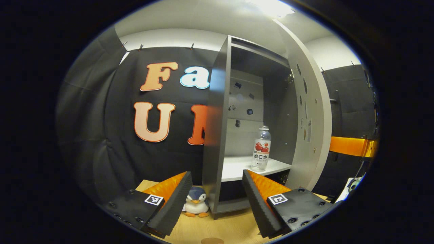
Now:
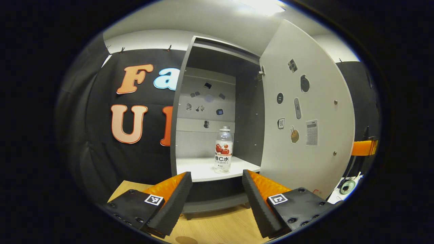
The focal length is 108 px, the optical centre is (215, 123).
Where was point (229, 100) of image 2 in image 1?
[258, 100]
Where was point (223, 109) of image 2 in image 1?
[253, 109]
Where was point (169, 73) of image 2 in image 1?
[195, 71]
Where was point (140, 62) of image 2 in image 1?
[163, 59]
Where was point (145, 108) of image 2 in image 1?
[172, 106]
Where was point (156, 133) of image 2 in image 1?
[183, 131]
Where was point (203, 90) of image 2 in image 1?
[234, 89]
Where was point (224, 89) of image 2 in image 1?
[253, 89]
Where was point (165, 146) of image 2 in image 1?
[193, 145]
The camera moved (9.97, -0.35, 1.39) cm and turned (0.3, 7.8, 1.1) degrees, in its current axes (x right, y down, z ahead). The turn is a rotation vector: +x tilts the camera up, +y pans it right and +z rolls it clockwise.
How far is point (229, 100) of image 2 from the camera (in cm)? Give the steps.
In image 1: (258, 100)
Lens distortion: too large to triangulate
Depth by eye ≈ 69.1 cm
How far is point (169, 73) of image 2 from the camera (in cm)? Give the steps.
In image 1: (195, 71)
Lens distortion: too large to triangulate
Depth by eye ≈ 74.2 cm
